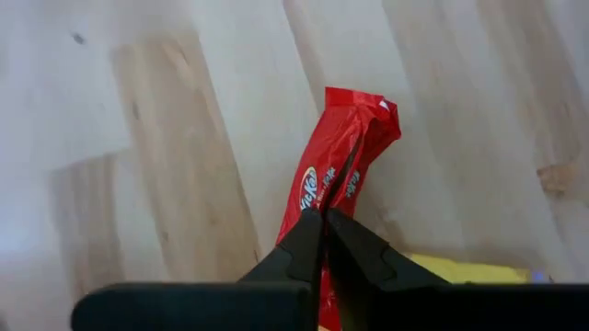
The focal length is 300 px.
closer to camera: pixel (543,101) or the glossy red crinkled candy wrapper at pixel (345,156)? glossy red crinkled candy wrapper at pixel (345,156)
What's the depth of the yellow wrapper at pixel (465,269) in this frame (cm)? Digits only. 12.9
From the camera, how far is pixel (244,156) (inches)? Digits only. 5.5
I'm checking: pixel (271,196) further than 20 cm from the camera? No
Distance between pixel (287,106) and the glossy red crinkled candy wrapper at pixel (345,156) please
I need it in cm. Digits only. 4.9
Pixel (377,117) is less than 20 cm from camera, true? Yes
